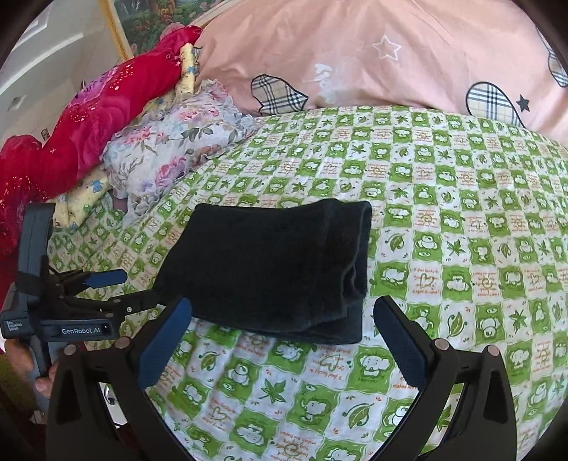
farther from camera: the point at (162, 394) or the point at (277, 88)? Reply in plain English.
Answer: Looks like the point at (277, 88).
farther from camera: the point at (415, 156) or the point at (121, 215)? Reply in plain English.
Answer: Looks like the point at (121, 215).
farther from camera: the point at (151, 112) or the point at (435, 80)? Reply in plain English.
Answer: Looks like the point at (151, 112).
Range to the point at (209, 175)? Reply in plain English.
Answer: Roughly 0.437m.
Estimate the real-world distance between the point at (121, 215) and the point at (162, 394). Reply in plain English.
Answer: That's roughly 0.471m.
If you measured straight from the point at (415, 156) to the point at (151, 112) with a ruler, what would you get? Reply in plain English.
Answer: They're about 0.594m apart.
